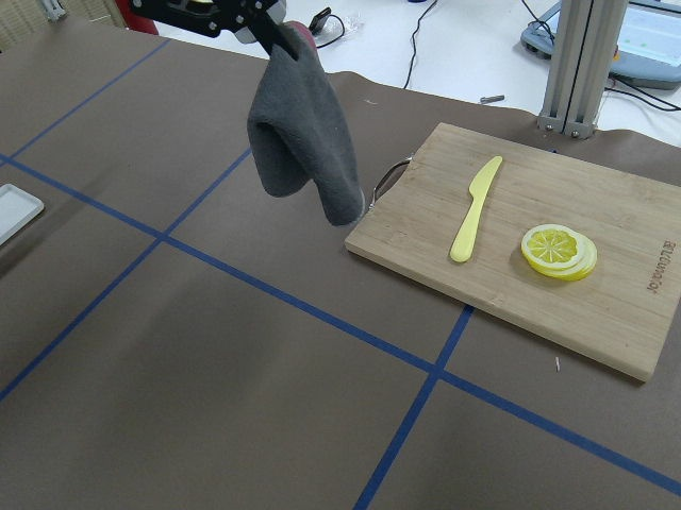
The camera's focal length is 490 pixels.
**Could you tell me how far apart the surface at (301, 167) and the surface at (541, 174) really are, in cm?**
30.0 centimeters

**Could you tell me how far apart the surface at (634, 283) and the surface at (330, 91) really are, in cm?**
34.8 centimeters

**Could you tell me how far apart the surface at (19, 81) and the surface at (78, 27) really are, in cm?**
21.8 centimeters

**Find the depth of the surface at (634, 283). Answer in cm.**
48.0 centimeters

**Could you estimate how far the surface at (19, 81) is from the camera, in cm?**
101.5 centimeters

**Report the depth value at the surface at (78, 27). Answer in cm.**
114.0 centimeters

**Say how much deeper the surface at (247, 270) sits than the surface at (330, 91). Answer in cm.**
13.3 centimeters

